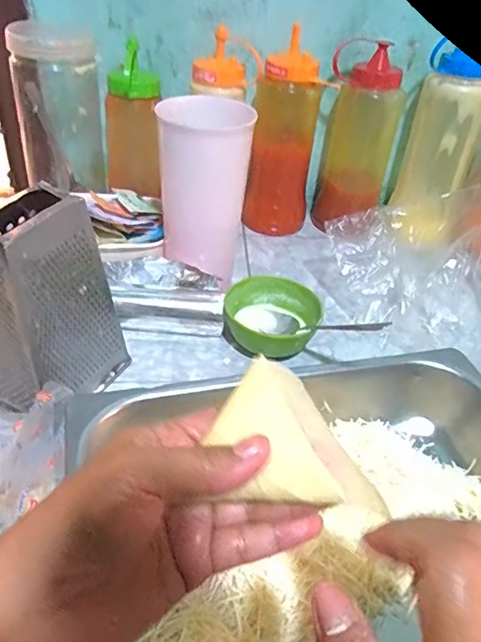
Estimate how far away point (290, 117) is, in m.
0.598
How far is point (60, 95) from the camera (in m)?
0.567
